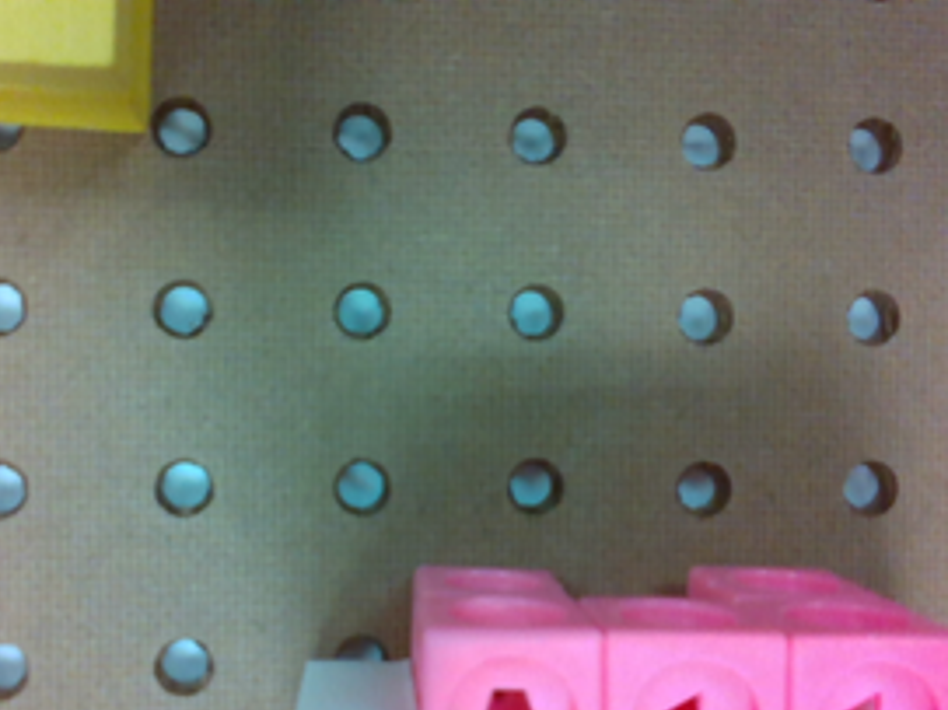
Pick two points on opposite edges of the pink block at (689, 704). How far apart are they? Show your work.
Real size: about 2.0 cm
Opposite edges: (606, 704), (785, 704)
Apparent size = 785 - 606 = 179 px
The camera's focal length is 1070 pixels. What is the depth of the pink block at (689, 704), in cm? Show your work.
Depth = focal length * real size / apparent size = 1070 * 2.0 / 179 = 12.0 cm
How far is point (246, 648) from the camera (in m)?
0.154
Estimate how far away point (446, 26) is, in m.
0.154
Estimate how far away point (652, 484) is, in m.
0.159
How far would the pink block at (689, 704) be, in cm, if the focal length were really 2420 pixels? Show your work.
Depth = focal length * real size / apparent size = 2420 * 2.0 / 179 = 27.0 cm
